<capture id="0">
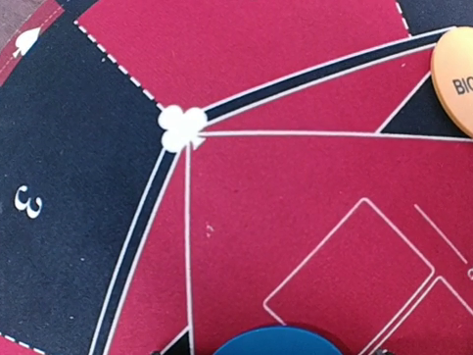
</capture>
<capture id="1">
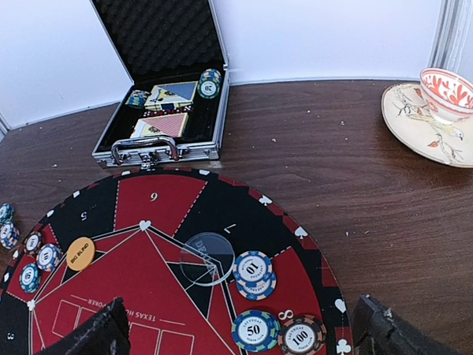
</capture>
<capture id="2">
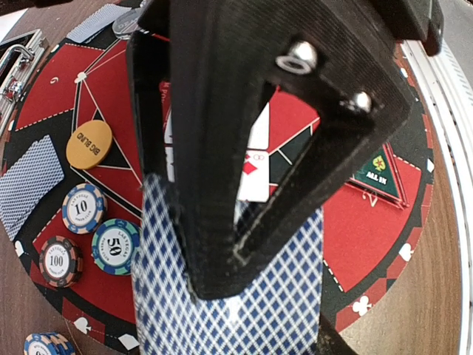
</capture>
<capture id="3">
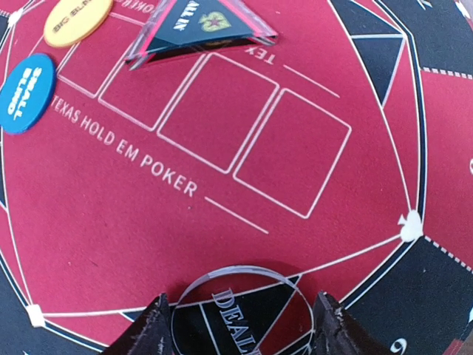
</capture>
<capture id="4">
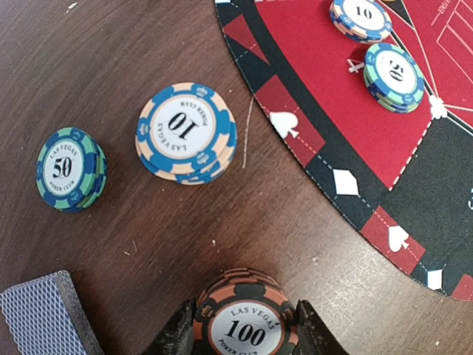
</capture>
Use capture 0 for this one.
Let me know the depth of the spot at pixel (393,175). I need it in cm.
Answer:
9.7 cm
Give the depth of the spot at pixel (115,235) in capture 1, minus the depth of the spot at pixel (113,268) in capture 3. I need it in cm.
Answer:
22.1 cm
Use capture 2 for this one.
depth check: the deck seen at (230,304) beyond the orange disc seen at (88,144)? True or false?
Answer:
false
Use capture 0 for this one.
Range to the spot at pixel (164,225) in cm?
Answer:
10.0 cm
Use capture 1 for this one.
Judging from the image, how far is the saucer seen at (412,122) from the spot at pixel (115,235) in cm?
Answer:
46.3 cm
